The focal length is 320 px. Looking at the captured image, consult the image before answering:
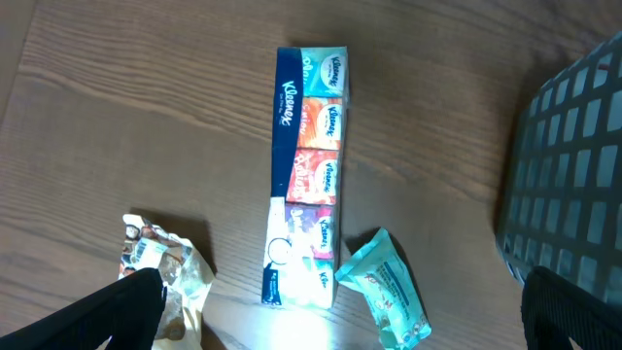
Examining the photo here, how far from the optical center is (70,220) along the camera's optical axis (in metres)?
0.399

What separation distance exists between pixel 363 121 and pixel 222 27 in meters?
0.211

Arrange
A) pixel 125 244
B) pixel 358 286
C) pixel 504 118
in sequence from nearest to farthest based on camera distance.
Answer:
pixel 358 286 → pixel 504 118 → pixel 125 244

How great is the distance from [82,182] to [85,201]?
25 mm

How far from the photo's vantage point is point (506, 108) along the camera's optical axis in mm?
363

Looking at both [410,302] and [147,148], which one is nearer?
[410,302]

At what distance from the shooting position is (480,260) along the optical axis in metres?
0.361

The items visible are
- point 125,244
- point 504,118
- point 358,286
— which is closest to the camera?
point 358,286

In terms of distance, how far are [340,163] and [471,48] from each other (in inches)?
8.25

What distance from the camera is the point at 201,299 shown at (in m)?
0.378

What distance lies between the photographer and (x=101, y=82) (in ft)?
1.316

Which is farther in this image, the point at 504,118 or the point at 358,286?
the point at 504,118

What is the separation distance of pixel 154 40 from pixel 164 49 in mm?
19

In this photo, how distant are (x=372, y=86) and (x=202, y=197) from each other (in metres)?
0.246

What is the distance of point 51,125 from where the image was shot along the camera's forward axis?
40.5cm

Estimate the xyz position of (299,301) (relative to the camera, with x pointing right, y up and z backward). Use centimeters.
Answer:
(-1.3, -12.9, -32.1)

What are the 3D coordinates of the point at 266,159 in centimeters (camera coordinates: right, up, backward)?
(-5.6, 1.9, -38.2)

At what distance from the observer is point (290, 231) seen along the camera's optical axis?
317 millimetres

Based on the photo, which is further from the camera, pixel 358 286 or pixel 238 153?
pixel 238 153

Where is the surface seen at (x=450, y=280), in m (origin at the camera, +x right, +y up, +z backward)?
(0.159, -0.121, -0.363)

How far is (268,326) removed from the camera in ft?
1.238

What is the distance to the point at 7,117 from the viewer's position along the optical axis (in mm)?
409

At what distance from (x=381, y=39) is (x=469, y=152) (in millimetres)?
169
